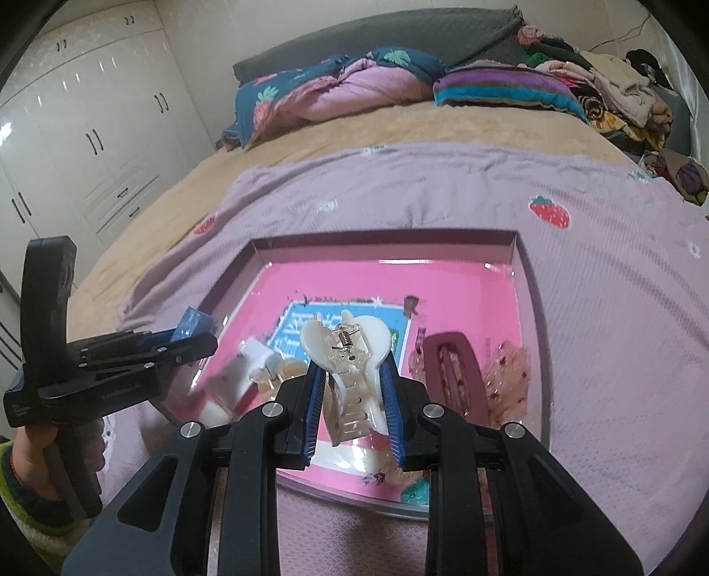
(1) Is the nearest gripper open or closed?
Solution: Partly open, gripping a hair clip
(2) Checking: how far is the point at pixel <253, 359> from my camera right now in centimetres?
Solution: roughly 21.9 centimeters
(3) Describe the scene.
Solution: A black gripper holds a pale hair clip above a pink-bottomed box of hair accessories on a bed. On the left, a hand holds another black gripper with a small bluish object. Pillows, a pile of clothes and white wardrobes are in the background.
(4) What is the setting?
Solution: It's a bedroom, with things laid out on a bed.
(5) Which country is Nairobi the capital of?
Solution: Nairobi is the capital of Kenya.
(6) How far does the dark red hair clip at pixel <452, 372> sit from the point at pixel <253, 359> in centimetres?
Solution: roughly 16.1 centimeters
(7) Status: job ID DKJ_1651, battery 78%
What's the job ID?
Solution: The job ID is DKJ_1651.
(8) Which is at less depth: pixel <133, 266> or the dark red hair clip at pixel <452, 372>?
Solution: the dark red hair clip at pixel <452, 372>
